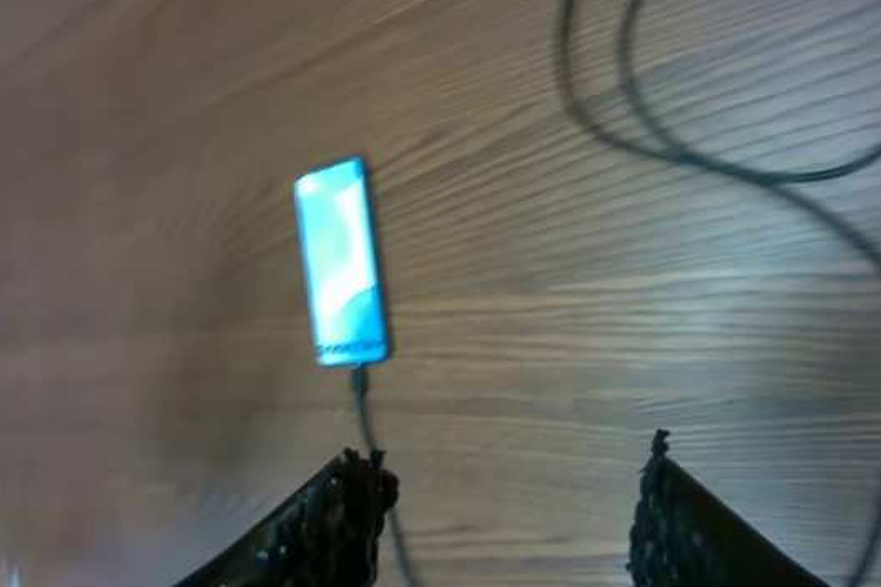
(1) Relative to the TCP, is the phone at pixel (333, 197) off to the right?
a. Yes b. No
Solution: b
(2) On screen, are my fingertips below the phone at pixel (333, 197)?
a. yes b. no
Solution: a
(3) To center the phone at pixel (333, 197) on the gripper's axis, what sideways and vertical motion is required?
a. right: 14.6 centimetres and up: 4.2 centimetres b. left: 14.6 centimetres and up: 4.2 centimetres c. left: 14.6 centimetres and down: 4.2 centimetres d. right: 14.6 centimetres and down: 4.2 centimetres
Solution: c
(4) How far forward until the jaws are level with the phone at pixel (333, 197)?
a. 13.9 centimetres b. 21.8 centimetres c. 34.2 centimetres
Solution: c
